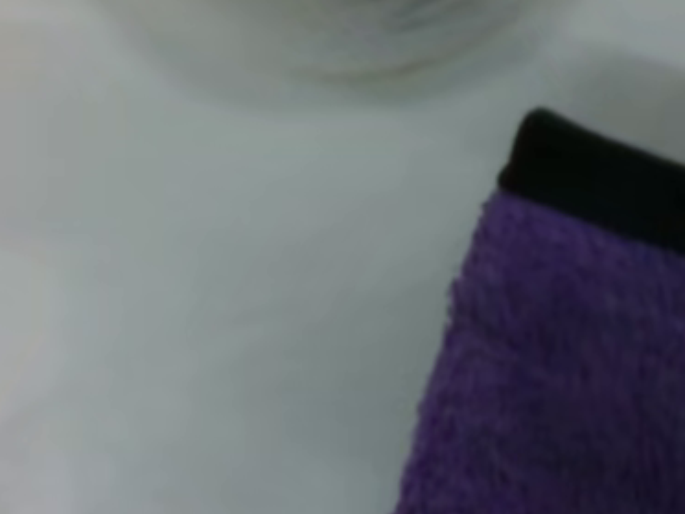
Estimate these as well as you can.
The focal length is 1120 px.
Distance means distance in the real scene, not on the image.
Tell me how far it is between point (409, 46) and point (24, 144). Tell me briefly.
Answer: Somewhere around 58 mm.
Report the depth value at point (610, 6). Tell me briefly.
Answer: It's 143 mm away.
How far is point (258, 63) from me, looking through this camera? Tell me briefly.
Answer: It's 153 mm away.
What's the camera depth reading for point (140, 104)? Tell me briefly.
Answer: Roughly 158 mm from the viewpoint.
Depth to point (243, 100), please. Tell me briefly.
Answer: About 152 mm.
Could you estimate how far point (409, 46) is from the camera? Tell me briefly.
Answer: Depth: 148 mm.
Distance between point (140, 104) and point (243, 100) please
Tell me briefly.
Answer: About 16 mm.
